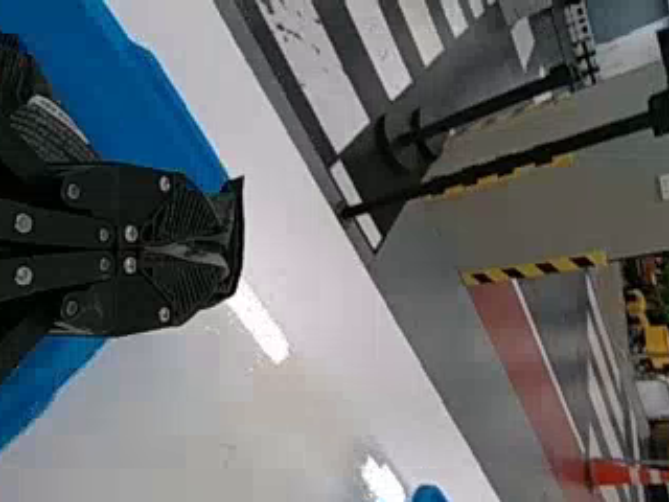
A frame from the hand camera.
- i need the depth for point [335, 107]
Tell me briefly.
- 2.01 metres from the camera.
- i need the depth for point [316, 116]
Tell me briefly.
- 1.88 metres from the camera.
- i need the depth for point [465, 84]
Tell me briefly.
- 3.62 metres from the camera.
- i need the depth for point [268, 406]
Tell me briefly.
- 0.40 metres from the camera.
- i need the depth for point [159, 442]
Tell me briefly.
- 0.32 metres from the camera.
